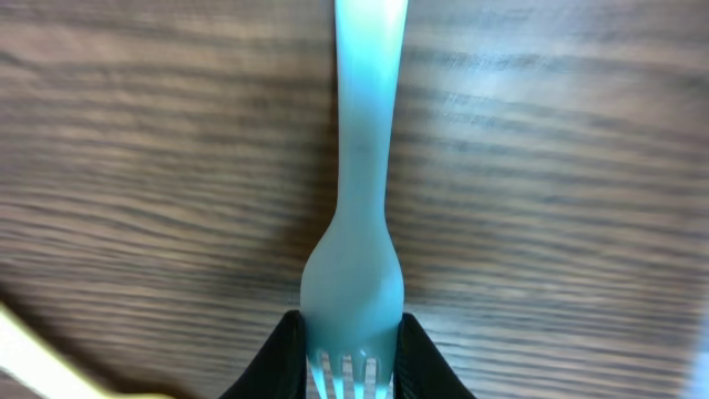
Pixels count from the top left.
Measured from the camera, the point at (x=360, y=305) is 9.0 centimeters away.
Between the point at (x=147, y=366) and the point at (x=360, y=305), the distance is 8.3 centimeters.
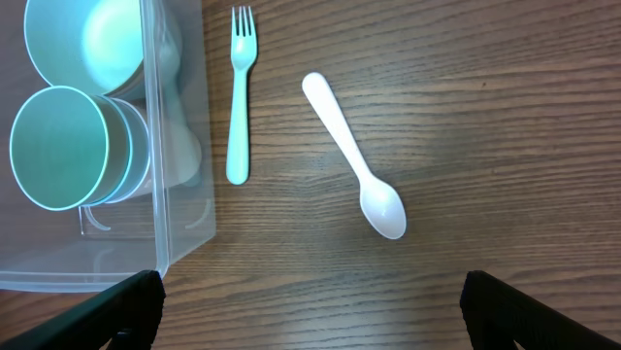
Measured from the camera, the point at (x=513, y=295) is 7.4 centimeters away.
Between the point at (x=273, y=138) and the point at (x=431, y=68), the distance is 15.0 centimeters.
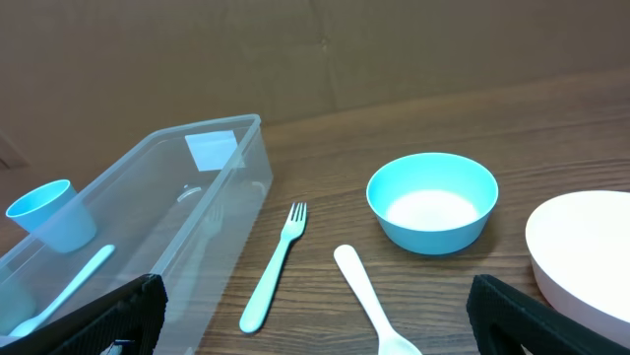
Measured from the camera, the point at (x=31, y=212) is 39.4 centimeters away.
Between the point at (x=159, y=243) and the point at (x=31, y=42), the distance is 54.6 centimeters.
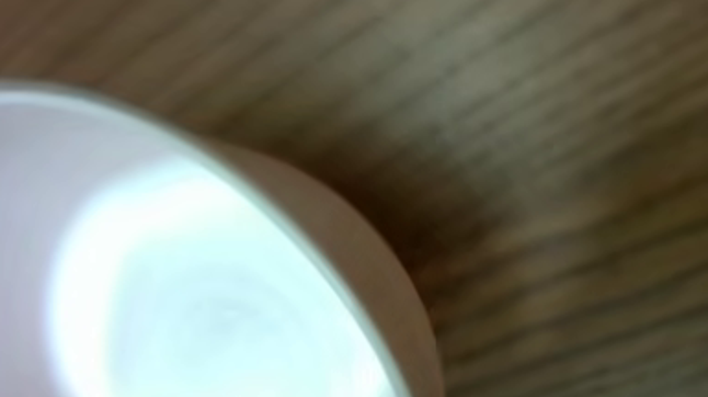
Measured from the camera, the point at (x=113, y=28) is 17.0 centimeters away.
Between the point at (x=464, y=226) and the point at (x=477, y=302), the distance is 2.0 centimeters.
